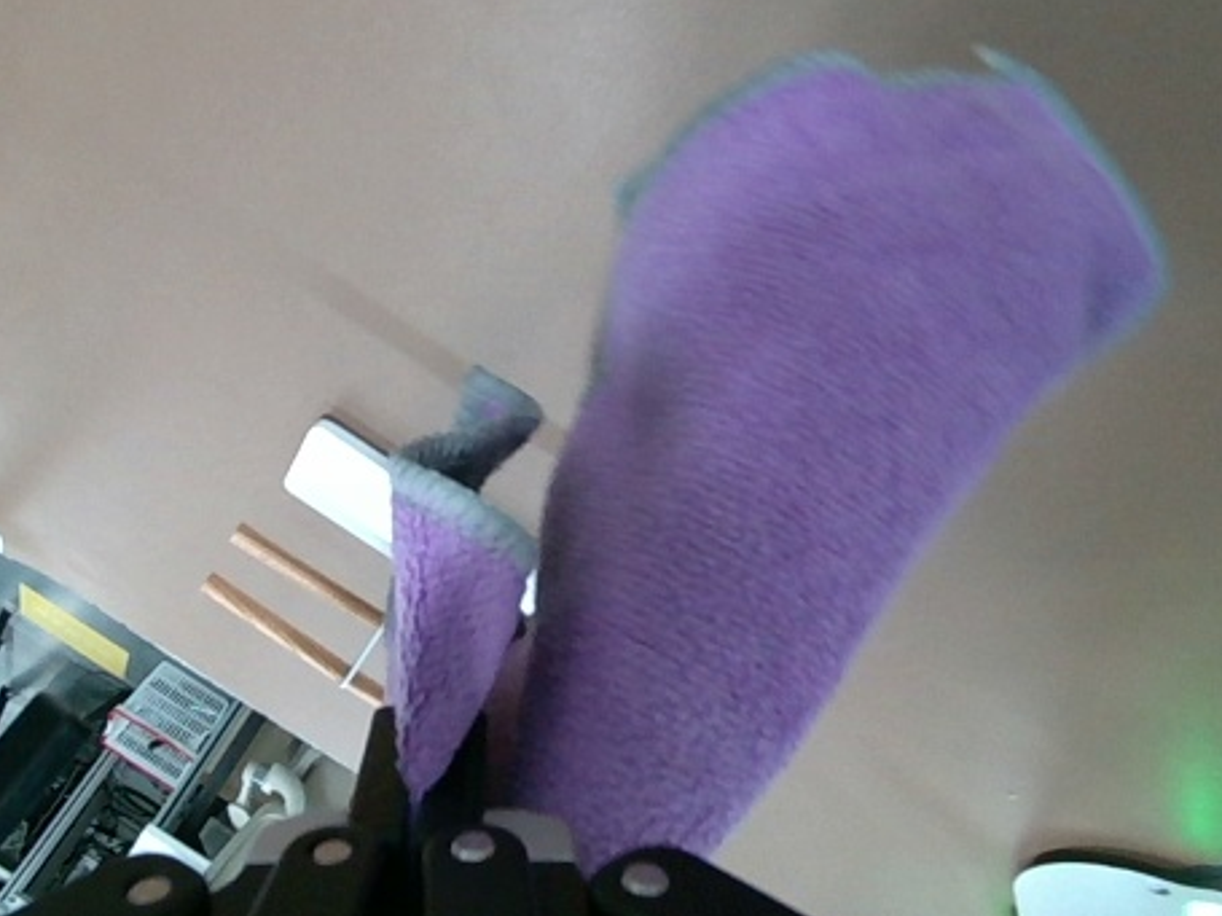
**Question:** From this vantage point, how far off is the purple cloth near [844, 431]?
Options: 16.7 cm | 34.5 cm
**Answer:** 16.7 cm

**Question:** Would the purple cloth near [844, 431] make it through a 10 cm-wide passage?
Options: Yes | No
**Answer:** Yes

